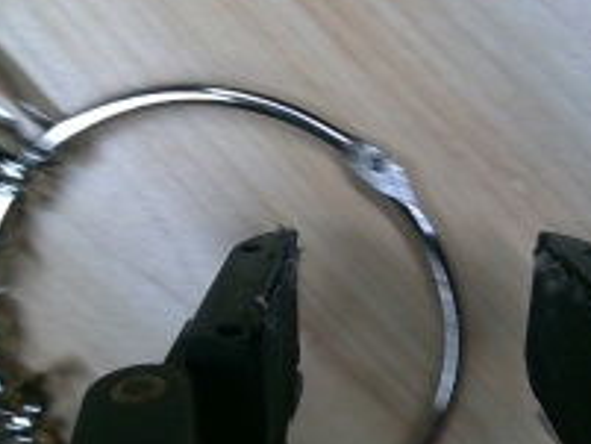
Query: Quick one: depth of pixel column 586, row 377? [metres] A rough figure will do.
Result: 0.07
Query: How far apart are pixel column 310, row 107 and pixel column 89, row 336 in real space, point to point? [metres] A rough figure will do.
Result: 0.06
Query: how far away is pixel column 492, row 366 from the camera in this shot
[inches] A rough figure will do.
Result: 5
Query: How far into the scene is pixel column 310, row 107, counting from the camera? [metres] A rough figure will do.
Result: 0.12
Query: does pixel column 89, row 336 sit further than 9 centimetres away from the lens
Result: yep
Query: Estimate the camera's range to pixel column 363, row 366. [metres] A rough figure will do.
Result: 0.12
